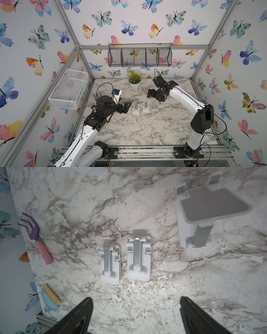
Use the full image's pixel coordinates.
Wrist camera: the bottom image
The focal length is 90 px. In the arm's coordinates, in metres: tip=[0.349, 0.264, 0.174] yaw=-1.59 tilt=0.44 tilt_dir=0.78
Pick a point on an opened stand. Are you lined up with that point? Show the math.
Opened stand: pixel (214, 203)
Spot straight below the gripper: (154, 260)
Offset right in the picture ≈ 0.085 m
Offset up in the picture ≈ 0.103 m
Picture right, in the arm's axes = (cos(yaw), sin(yaw)) = (cos(-1.59), sin(-1.59)) = (-0.019, -1.000)
Picture up, in the arm's axes = (-sin(yaw), cos(yaw)) = (1.000, -0.019)
Move = offset right × picture right + offset up × picture up = 0.085 × (-0.019, -1.000) + 0.103 × (1.000, -0.019) = (0.101, -0.087) m
Goal = tip + move = (0.349, 0.264) + (0.101, -0.087) = (0.450, 0.177) m
Distance to move = √(0.101² + (-0.087)²) = 0.133 m
Lined up (within 0.02 m)? 0.133 ≥ 0.02, so no
